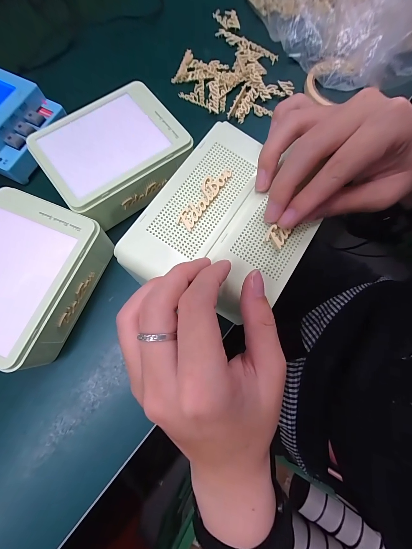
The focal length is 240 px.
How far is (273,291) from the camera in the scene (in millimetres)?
154

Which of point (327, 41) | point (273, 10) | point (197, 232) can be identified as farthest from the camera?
point (273, 10)

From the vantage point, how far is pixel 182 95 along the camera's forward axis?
0.323 metres

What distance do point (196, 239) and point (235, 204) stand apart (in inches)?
1.51

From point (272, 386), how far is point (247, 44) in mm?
455

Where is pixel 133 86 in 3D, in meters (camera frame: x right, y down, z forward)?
(-0.077, -0.202, 0.257)

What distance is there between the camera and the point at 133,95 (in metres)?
0.253

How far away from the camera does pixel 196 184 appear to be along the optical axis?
0.171m

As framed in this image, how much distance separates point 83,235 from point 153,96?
0.571ft

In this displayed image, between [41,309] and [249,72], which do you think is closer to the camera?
[41,309]

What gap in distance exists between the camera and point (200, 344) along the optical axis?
9.9 cm

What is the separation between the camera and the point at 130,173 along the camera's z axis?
0.230 metres

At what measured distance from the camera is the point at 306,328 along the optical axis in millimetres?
343

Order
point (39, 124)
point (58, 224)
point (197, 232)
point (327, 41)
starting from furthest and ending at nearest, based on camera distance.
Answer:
point (327, 41), point (39, 124), point (58, 224), point (197, 232)

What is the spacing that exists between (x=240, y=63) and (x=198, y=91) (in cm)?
7.3

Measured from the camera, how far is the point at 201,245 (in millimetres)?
161

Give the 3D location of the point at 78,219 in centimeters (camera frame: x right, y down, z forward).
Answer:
(-11.5, -4.9, 21.5)

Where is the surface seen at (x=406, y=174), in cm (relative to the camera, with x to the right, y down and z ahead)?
(12.2, -6.1, 14.6)

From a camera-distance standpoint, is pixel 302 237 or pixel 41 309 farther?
pixel 41 309

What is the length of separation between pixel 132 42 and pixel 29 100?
6.95 inches

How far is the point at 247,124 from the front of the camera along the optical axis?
0.316 m

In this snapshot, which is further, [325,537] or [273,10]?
[325,537]

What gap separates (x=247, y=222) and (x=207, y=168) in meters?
0.051
